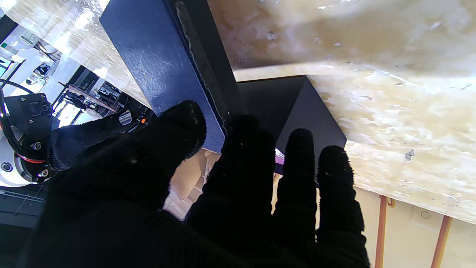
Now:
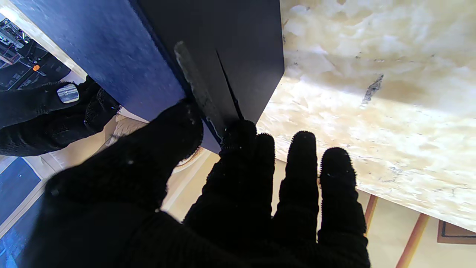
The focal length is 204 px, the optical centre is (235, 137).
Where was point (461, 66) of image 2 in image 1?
[463, 151]
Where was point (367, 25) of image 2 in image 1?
[391, 129]
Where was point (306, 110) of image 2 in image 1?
[364, 159]
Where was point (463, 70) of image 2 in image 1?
[466, 153]
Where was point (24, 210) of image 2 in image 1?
hidden
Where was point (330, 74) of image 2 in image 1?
[375, 145]
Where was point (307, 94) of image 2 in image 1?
[361, 151]
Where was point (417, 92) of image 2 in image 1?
[442, 159]
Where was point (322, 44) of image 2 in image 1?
[365, 133]
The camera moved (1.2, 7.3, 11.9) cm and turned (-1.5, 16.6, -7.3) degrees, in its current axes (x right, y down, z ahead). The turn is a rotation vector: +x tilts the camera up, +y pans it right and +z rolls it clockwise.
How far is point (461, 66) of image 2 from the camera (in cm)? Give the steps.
Match in image 1: (463, 151)
Lens distortion: too large to triangulate
Estimated depth ≈ 11.9 cm
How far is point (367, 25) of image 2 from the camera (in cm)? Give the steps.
Match in image 1: (391, 129)
Lens distortion: small
With the camera's turn undone = (391, 129) rotated by (1.5, -16.6, 7.3) degrees = (313, 139)
Disparity in y = 139 - 25 = 114 px
Pixels from centre = 139 - 137 = 2 px
Depth = (focal length × move down - pixels from centre × move ahead) / disparity = (204 × 7.3 - 2 × 11.9) / 114 = (1489.2 - 23.8) / 114 = 1465.4 / 114 = 12.9 cm
